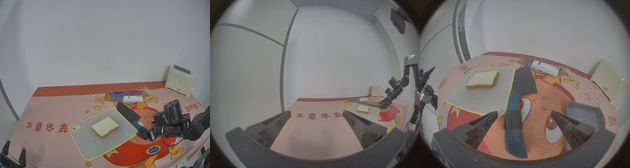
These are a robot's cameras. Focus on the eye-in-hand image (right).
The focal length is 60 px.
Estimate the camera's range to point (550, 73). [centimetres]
Roughly 20.9 centimetres.
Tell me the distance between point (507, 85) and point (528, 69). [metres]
Roughly 0.118 metres.
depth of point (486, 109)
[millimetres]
Roughly 100 millimetres.
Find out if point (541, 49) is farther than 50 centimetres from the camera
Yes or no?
No.
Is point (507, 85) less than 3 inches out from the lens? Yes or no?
No.
